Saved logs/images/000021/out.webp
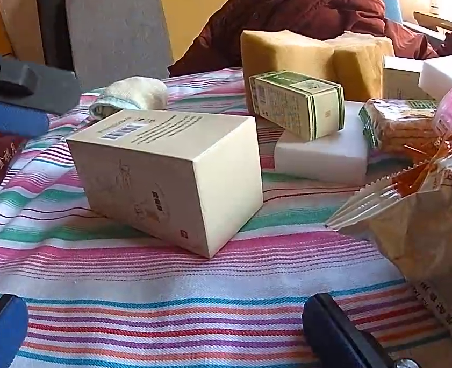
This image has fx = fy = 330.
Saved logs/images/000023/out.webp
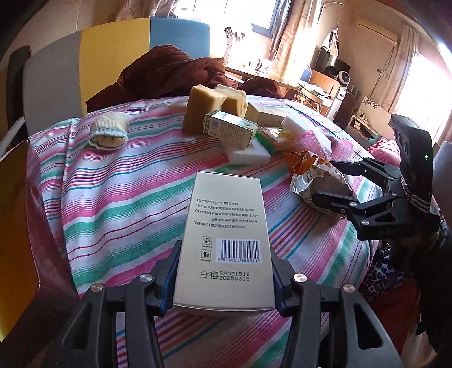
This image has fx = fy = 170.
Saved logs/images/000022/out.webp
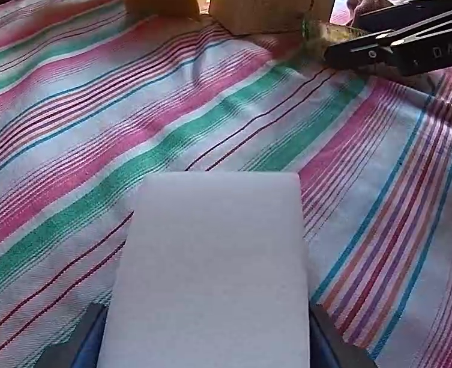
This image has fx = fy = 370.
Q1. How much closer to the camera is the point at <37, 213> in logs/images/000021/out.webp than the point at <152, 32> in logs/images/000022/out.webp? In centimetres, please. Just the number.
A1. 6.7

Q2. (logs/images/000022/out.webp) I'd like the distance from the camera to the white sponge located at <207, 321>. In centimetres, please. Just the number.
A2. 9.6

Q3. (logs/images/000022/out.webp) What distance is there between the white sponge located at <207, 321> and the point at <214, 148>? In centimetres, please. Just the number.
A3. 10.1

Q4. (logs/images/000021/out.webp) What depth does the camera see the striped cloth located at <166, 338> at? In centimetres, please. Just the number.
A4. 11.4

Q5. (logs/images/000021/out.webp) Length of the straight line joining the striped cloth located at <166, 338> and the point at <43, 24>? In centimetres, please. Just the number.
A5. 137.4

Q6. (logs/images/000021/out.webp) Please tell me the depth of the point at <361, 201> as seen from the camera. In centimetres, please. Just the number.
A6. 12.0

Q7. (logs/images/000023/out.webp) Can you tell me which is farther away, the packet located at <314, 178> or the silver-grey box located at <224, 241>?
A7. packet

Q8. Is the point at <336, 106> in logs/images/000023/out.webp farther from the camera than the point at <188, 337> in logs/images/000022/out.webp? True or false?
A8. True

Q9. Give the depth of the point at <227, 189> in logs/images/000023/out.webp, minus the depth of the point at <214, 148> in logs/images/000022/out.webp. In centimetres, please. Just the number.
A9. -6.4

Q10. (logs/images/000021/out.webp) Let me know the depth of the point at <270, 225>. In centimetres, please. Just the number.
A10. 16.7

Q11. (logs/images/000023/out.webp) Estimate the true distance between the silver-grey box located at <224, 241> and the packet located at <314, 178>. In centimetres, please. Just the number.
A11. 14.1

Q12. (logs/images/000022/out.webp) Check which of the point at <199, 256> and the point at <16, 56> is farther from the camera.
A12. point at <16, 56>

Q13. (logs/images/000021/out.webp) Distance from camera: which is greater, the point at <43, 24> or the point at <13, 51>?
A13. point at <13, 51>

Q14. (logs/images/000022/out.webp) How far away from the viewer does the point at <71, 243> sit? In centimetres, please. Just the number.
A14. 13.7

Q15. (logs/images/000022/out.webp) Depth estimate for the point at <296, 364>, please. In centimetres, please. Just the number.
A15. 8.7

